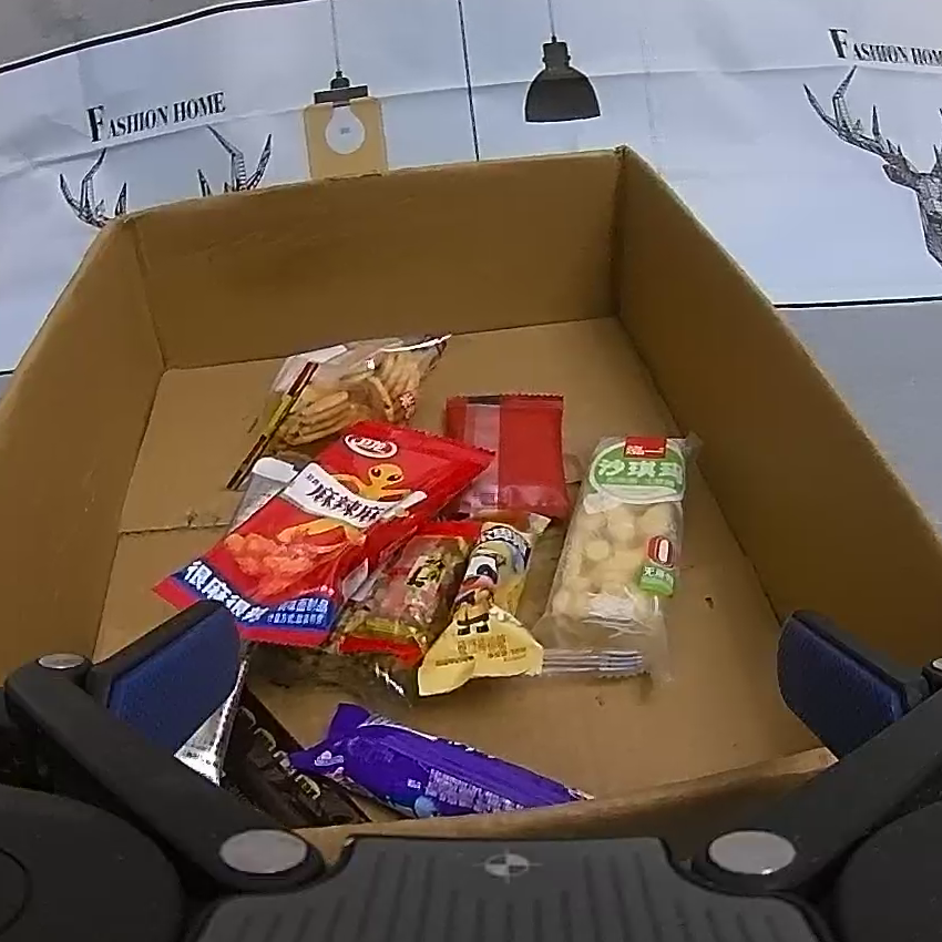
To end up at the green-labelled nougat bar, should the red chilli snack bag located at column 340, row 515 be nudged left or right?
Answer: right
Moving the biscuit bag located at column 352, row 389 horizontally to reach the green-labelled nougat bar: right or left?
Answer: right
Is the green-labelled nougat bar slimmer than 20 mm?
Answer: no
camera-relative depth of the red square pack versus the purple wrapper: closer or farther?
Answer: farther
The purple wrapper stays where it is. Does the open cardboard box located at column 805, row 384 need to be moved left or right to reach it?
Answer: left
Is the purple wrapper a place that the biscuit bag located at column 352, row 389 reaches by moving closer to the camera or farther from the camera?
Answer: closer
Pretend the robot grabs the biscuit bag located at column 352, row 389 and brings it to the red square pack. Does the gripper carry it left or right in the frame?
Answer: right
